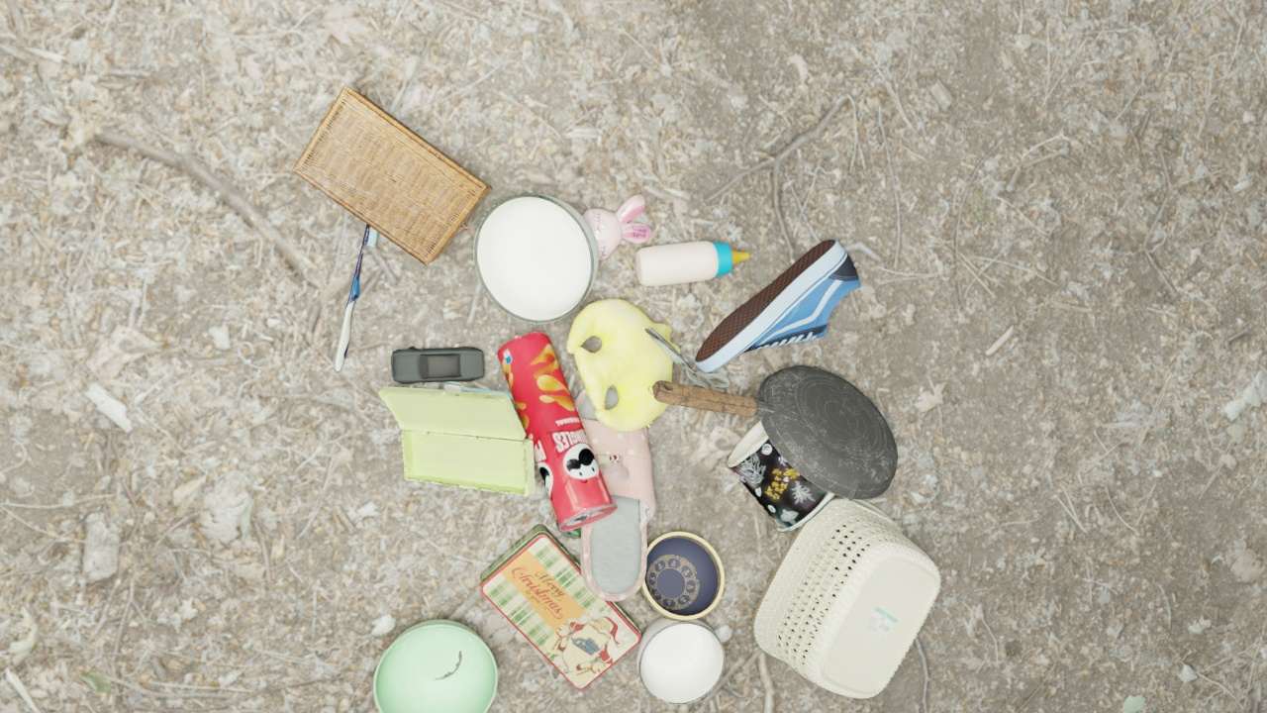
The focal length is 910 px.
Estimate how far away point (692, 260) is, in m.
1.115
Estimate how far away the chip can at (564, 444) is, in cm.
108.1
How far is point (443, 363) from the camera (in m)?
1.096
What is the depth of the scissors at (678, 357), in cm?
113.4
